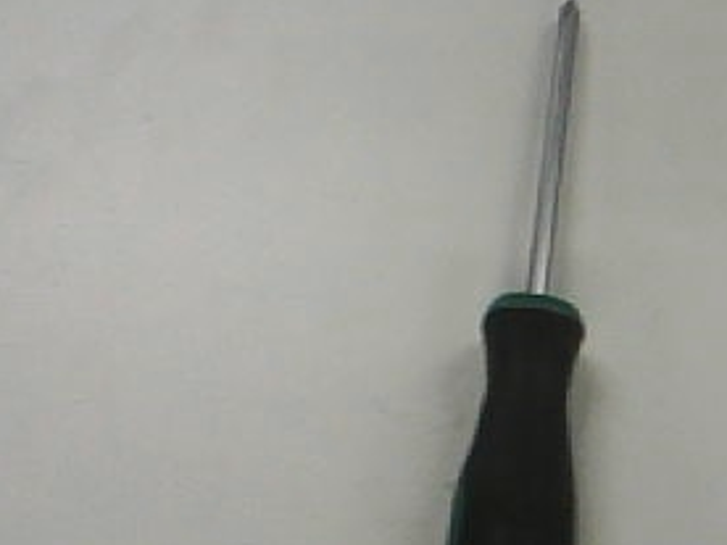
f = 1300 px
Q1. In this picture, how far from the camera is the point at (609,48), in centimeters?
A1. 37.7

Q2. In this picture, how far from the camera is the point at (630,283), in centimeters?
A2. 34.3

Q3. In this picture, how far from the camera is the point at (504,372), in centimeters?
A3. 30.3

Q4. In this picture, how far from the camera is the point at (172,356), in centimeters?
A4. 34.3

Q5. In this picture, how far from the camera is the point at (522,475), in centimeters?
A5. 27.9

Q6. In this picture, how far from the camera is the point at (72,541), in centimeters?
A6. 32.3

